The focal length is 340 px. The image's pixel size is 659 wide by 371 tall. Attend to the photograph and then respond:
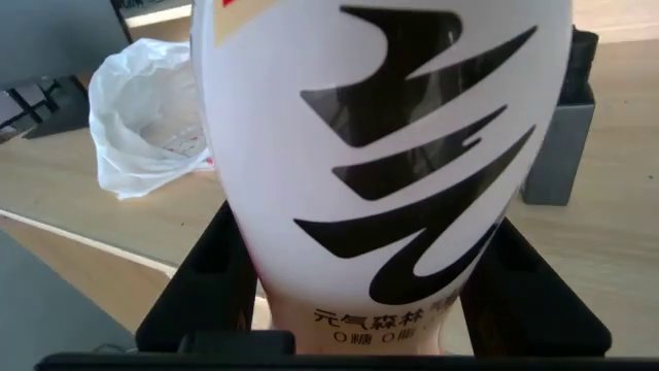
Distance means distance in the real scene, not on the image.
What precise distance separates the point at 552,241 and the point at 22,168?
2.969 ft

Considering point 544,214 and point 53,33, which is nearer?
point 544,214

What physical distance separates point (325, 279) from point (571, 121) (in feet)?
0.73

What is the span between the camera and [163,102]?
0.62 meters

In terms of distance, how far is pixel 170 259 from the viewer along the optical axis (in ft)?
1.17

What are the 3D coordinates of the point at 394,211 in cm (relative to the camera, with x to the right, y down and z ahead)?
(1.3, 0.5, 6.4)

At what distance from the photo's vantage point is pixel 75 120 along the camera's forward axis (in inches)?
32.75

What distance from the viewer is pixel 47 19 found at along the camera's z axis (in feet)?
2.50

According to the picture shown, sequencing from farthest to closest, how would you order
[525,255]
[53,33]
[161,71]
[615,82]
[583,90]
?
[53,33] → [161,71] → [615,82] → [583,90] → [525,255]

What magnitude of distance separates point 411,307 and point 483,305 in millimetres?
22

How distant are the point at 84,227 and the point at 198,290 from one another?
1.533 ft

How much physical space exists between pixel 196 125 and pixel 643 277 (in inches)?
24.51

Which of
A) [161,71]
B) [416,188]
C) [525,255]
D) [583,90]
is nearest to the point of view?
[416,188]

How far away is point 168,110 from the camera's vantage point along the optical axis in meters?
0.62

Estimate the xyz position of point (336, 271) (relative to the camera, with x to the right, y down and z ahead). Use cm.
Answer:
(0.2, 1.9, 7.3)

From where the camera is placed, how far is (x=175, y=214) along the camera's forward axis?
41.2cm

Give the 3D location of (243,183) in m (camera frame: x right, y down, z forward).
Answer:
(-0.017, 0.000, 0.067)

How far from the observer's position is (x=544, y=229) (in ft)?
0.88

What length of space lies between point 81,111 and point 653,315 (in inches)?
43.57

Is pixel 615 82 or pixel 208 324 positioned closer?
pixel 208 324

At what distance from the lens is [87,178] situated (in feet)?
1.84

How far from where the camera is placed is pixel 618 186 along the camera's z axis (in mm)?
279
